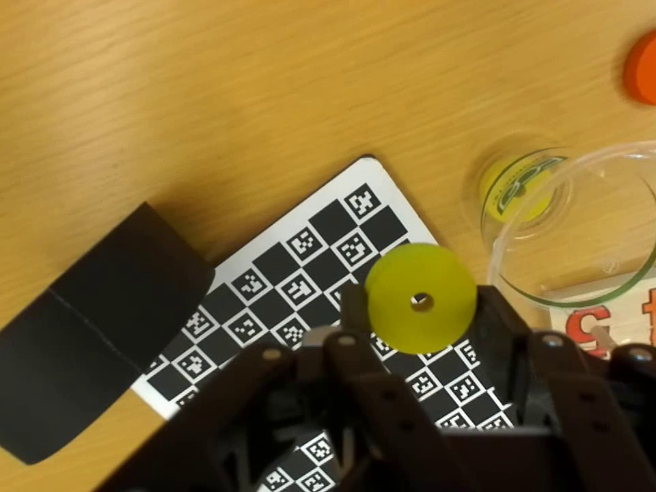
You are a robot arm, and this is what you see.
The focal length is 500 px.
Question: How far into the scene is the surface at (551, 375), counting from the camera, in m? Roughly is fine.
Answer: The surface at (551, 375) sits about 0.10 m away.

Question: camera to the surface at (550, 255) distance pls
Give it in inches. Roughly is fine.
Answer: Roughly 11 in.

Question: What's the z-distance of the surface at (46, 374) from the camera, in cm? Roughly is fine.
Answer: Looks like 19 cm.

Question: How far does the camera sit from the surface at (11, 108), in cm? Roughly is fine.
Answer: The surface at (11, 108) sits about 26 cm away.

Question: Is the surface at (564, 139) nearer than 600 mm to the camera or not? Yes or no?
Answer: yes

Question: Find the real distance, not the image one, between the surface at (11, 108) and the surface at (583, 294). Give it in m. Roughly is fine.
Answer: About 0.33 m.

